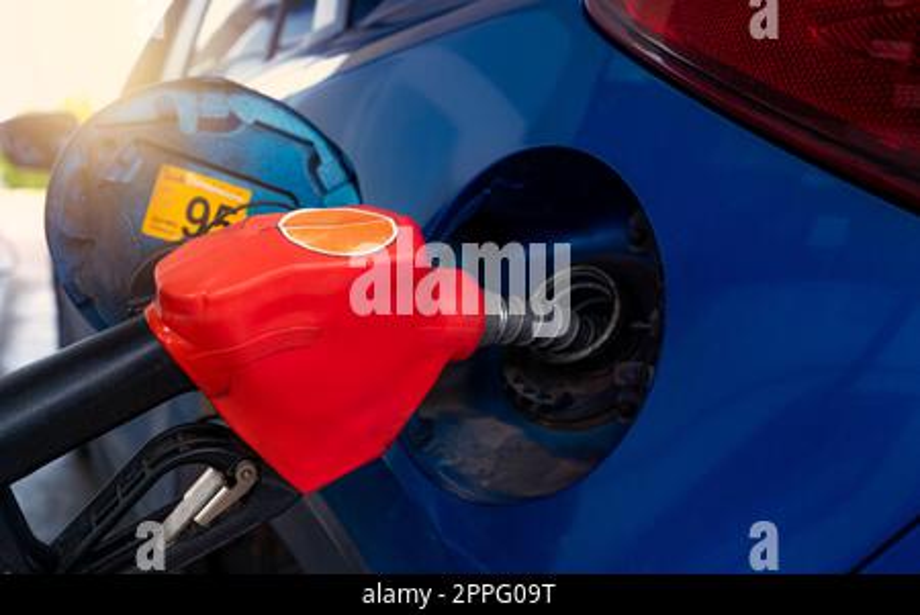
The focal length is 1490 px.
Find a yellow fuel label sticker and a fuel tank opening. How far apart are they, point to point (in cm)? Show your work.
Yellow fuel label sticker: pixel (193, 205), depth ≈ 80.9 cm
Fuel tank opening: pixel (550, 376), depth ≈ 80.3 cm
Gap across the image ≈ 21.5 cm
Depth gap = 80.9 - 80.3 = 0.6 cm
Straight-line distance = √(gap across the image² + depth gap²) = √(21.5² + 0.6²) = 21.5 cm
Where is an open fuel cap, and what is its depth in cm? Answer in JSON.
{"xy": [178, 184], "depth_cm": 81.1}
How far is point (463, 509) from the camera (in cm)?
77.4
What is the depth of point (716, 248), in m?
0.67
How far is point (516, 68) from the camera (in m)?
0.77
